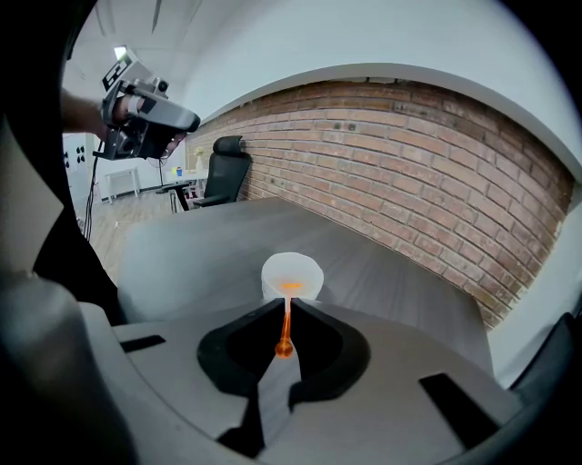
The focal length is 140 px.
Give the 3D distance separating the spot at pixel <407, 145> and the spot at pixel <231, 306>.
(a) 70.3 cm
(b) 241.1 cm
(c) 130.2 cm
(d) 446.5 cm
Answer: (a) 70.3 cm
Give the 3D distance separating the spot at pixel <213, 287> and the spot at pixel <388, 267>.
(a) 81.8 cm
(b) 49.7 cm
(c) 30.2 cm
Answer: (b) 49.7 cm
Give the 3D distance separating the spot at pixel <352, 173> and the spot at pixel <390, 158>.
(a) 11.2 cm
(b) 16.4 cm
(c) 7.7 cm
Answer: (b) 16.4 cm
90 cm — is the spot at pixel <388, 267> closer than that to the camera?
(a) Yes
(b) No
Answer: (a) Yes
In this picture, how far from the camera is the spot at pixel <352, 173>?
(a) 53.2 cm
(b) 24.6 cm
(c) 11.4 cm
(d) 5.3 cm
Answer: (a) 53.2 cm
